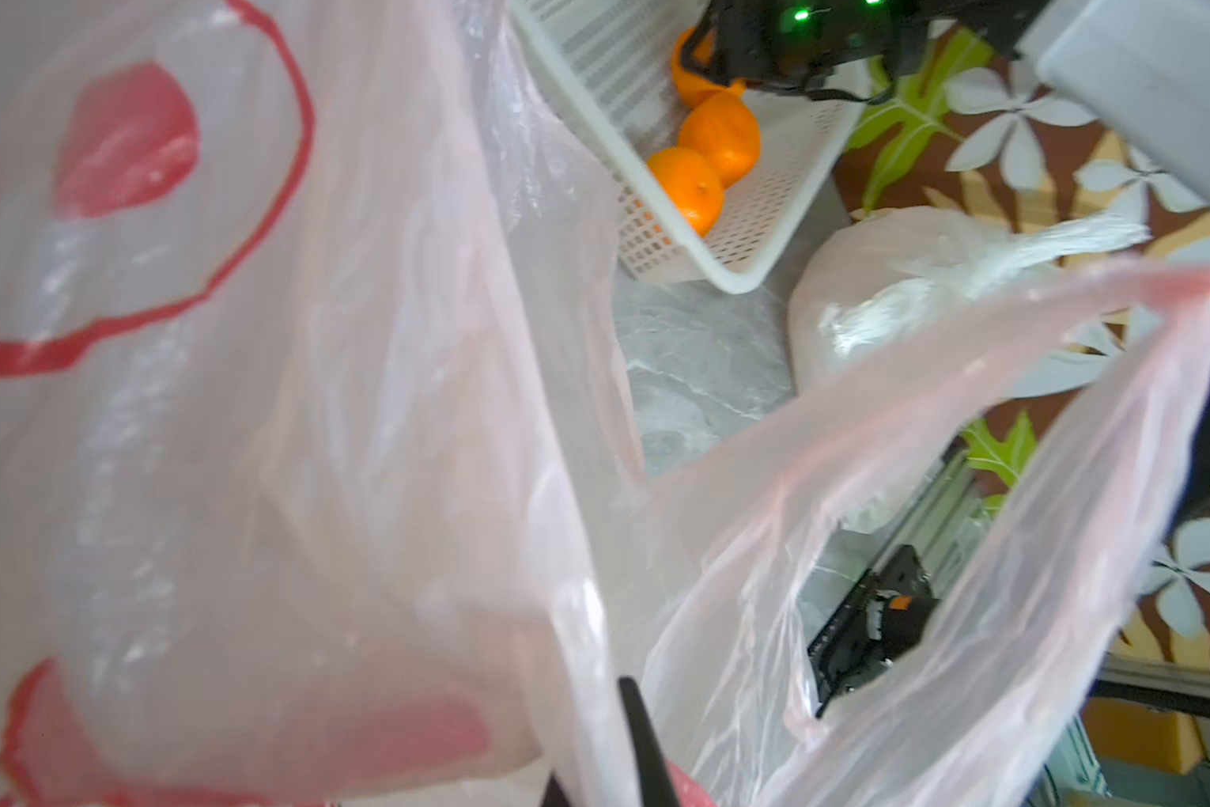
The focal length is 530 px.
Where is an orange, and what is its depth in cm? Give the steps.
Pixel: (684, 172)
Opposite edges: (666, 150), (717, 217)
Size in the image = √((717 − 666)² + (217 − 150)²) = 84 px
Actual size ≈ 6.3 cm
Depth = focal length × actual size / size in the image = 530 × 6.3 / 84 = 39.8 cm
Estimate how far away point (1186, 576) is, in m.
0.587
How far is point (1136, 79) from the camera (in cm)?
27.0
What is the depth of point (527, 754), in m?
0.089
